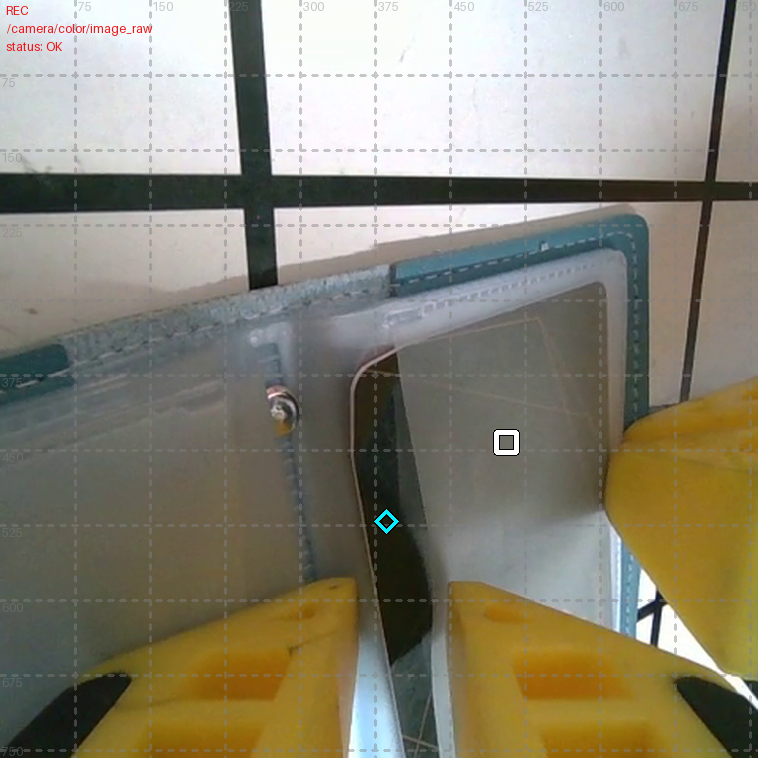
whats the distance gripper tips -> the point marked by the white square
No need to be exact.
about 0.03 metres
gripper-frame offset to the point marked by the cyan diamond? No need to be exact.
left: 0.00 metres, then up: 0.01 metres, then forward: 0.01 metres
